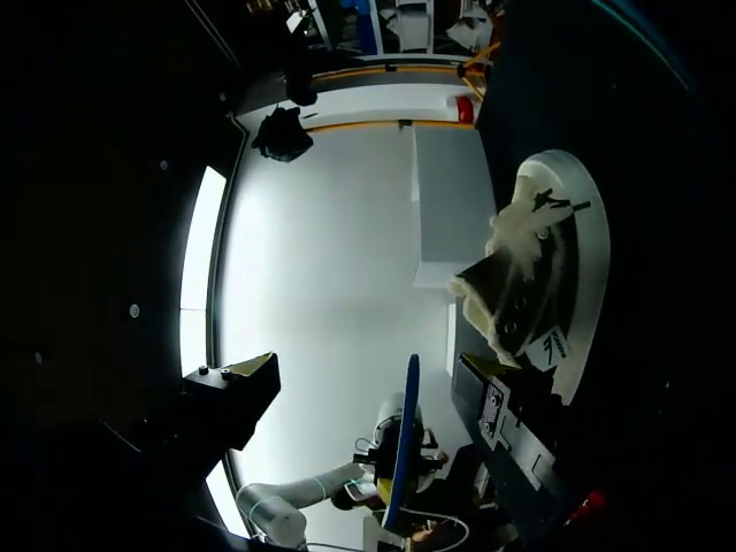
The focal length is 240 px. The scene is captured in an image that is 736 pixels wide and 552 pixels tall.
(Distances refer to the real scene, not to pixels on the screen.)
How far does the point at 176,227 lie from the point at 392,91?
208.5 cm

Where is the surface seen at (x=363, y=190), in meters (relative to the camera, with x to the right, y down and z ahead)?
(-0.042, -0.638, 1.790)

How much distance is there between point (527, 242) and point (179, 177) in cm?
214.1

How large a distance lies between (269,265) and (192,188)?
0.966 m

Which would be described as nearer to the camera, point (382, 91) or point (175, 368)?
point (175, 368)

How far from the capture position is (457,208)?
38.3 centimetres

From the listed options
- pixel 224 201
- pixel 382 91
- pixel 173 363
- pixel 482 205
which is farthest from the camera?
pixel 224 201

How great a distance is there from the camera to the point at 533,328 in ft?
0.477

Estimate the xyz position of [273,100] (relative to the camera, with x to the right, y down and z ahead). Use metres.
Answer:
(-0.932, -1.674, 1.775)

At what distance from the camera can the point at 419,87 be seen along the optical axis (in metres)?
1.608

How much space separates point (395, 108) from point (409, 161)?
26.85 inches

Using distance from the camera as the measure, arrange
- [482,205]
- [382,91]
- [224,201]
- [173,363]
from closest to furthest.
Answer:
[482,205]
[173,363]
[382,91]
[224,201]

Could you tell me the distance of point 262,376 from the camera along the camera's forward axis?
87 mm

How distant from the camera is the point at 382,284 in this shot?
1.699 meters

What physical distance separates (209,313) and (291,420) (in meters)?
1.118

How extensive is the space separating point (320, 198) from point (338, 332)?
3.437ft

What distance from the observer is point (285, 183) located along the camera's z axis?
1.922 m

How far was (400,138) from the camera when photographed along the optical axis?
5.834ft

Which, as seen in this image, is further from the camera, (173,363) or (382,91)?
(382,91)

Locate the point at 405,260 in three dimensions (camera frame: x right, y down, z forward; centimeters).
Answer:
(25.2, -9.2, 169.3)

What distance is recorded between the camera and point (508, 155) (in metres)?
0.297

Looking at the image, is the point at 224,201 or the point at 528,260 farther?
the point at 224,201

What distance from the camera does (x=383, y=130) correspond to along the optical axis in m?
1.807
